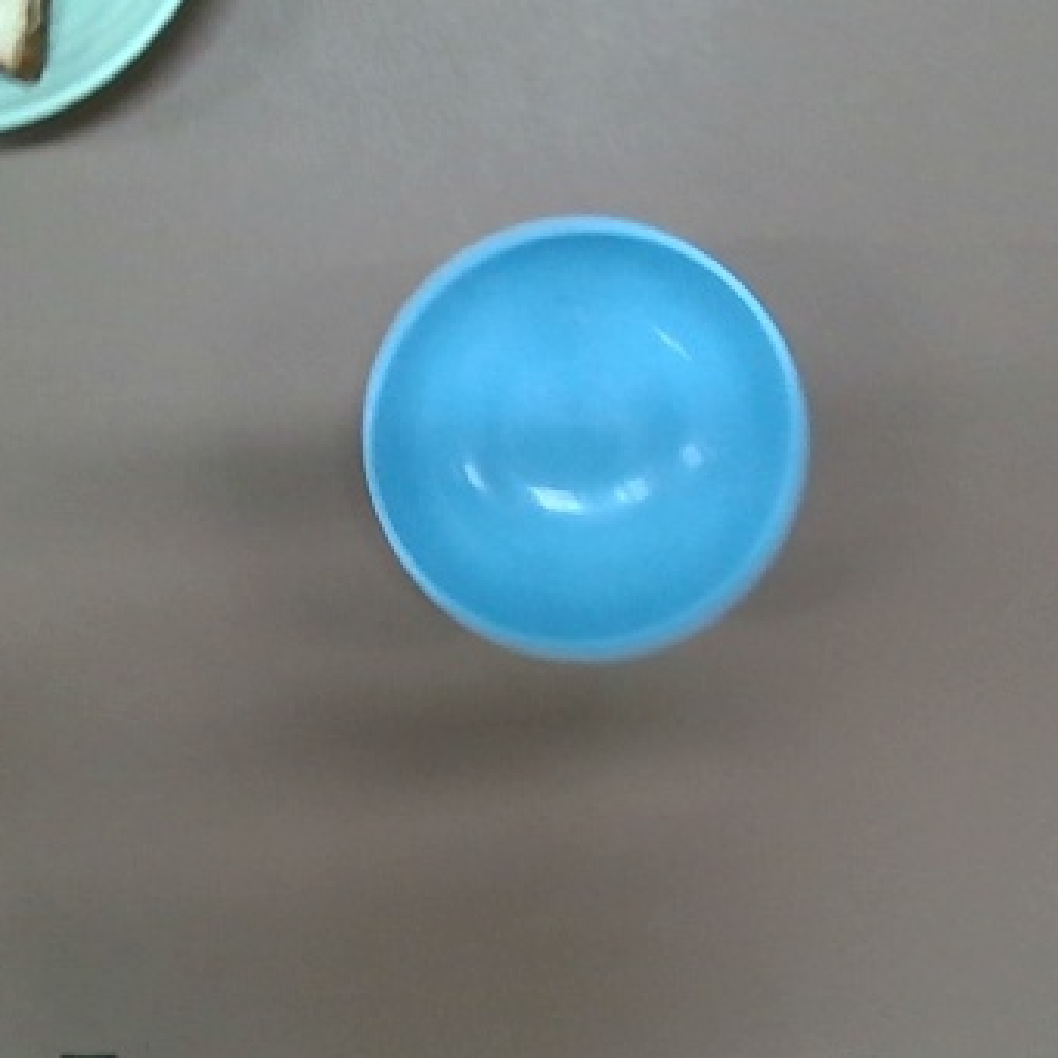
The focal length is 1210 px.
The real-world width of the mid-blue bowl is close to 136 mm.
